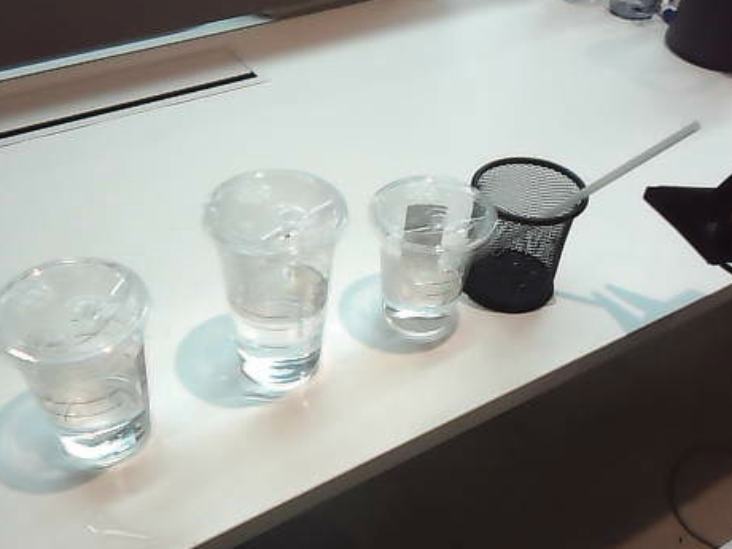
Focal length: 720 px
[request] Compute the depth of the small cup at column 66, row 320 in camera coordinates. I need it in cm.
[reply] 43.6
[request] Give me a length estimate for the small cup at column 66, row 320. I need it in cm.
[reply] 13.5
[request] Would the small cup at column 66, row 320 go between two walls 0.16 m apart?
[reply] yes
